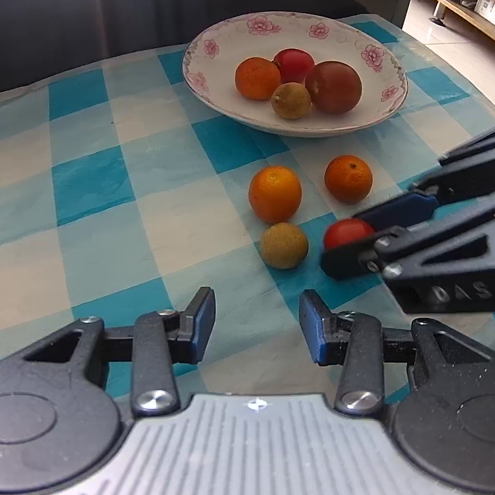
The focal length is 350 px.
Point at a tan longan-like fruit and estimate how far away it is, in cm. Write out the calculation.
Pixel: (283, 245)
Edge pixels: (260, 256), (306, 237)
Size in the image = √((306 − 260)² + (256 − 237)²) = 50 px
Actual size ≈ 2.7 cm
Distance = focal length × actual size ÷ size in the image = 350 × 2.7 ÷ 50 = 18.9 cm
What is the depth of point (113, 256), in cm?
18.9
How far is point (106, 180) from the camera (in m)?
0.219
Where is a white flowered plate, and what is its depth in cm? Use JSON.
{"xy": [347, 31], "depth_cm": 29.4}
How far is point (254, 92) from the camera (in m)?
0.252
